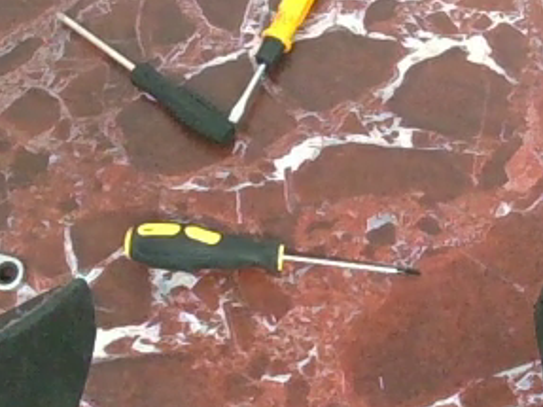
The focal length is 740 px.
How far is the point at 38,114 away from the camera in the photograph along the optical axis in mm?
454

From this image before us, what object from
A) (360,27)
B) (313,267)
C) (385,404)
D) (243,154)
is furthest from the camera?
(360,27)

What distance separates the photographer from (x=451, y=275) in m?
0.399

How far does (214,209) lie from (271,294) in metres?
0.060

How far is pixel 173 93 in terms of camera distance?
1.434ft

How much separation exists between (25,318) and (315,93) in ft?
1.125

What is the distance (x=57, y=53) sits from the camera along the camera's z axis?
1.540ft

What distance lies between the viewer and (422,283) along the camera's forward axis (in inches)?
15.69

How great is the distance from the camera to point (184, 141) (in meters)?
0.441

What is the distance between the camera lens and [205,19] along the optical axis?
472 millimetres

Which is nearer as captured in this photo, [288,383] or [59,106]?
[288,383]

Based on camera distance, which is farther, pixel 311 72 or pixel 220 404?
pixel 311 72

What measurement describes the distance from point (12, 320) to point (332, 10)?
0.384 metres

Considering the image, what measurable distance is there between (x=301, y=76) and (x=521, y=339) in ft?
0.654

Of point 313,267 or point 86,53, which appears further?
point 86,53

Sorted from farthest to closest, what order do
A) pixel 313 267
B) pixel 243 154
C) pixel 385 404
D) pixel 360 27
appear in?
1. pixel 360 27
2. pixel 243 154
3. pixel 313 267
4. pixel 385 404

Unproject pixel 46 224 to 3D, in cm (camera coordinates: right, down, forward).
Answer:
(-12.7, 1.2, 42.7)

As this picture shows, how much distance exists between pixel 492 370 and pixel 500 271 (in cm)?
5.4

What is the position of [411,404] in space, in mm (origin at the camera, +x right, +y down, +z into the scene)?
(72, 103, 375)

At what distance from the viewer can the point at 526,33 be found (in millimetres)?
454

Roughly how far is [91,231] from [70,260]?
0.019 metres

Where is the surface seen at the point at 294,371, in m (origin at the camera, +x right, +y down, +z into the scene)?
(0.012, 0.088, 0.385)

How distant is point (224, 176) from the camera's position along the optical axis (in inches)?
16.93
